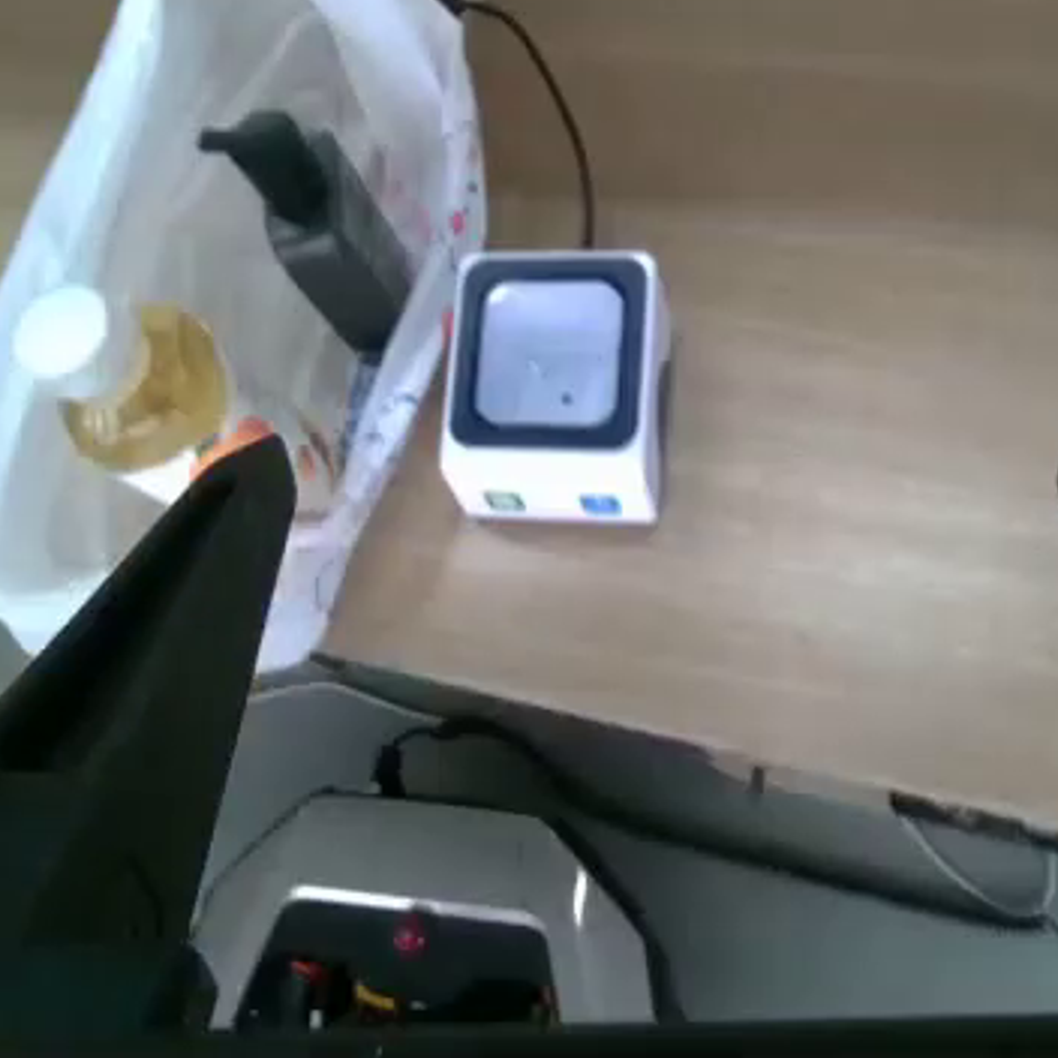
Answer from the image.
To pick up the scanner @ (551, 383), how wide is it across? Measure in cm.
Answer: The scanner @ (551, 383): about 9.7cm.
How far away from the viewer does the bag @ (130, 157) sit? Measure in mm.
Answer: Roughly 425mm.
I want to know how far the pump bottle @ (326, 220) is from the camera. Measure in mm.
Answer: It's 438mm away.
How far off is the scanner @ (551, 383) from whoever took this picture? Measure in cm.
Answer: Its depth is about 43.6cm.
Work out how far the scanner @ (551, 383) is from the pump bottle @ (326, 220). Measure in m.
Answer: Best guess: 0.124m.
